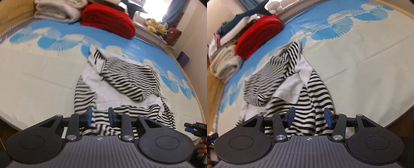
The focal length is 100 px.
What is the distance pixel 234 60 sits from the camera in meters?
0.834

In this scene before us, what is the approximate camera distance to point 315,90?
0.922 feet

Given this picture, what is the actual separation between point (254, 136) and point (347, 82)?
26.2 centimetres

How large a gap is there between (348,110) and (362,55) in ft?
0.624

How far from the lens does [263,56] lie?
681 millimetres

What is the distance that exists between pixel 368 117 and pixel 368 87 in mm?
79

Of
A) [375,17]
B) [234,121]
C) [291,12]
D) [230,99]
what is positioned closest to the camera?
[375,17]

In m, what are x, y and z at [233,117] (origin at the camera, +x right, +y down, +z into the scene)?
(-0.533, 0.216, 0.500)

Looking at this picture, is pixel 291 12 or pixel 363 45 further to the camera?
pixel 291 12

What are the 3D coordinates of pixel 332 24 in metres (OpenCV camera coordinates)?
(0.133, -0.364, 0.462)

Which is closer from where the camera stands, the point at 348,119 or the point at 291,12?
the point at 348,119

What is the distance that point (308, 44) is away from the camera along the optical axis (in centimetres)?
45.3

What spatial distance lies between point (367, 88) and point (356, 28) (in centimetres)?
31.7

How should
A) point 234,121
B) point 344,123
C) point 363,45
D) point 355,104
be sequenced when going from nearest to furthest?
point 344,123, point 355,104, point 363,45, point 234,121

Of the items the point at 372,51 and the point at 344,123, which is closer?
the point at 344,123

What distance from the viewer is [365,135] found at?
0.174 feet

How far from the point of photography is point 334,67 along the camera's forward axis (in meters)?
0.310

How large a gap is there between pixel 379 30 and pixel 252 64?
92.9 centimetres

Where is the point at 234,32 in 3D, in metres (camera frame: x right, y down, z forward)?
(-0.826, -0.607, 0.701)

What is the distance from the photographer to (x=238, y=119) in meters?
0.452

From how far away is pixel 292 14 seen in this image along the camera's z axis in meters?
1.035

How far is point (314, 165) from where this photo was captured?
0.036 metres

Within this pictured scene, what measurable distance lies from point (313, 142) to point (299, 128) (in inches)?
7.73
